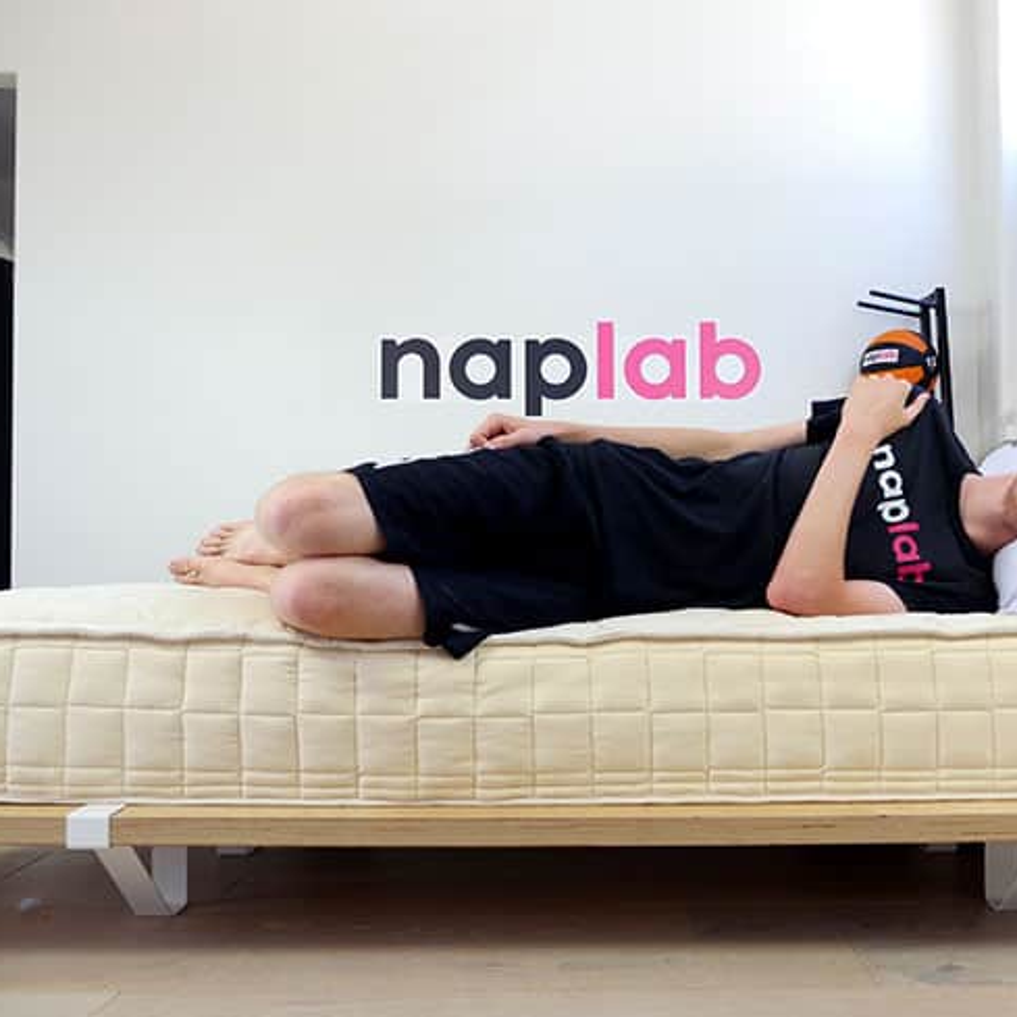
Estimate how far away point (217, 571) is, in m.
1.812
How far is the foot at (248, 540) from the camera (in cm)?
184.0
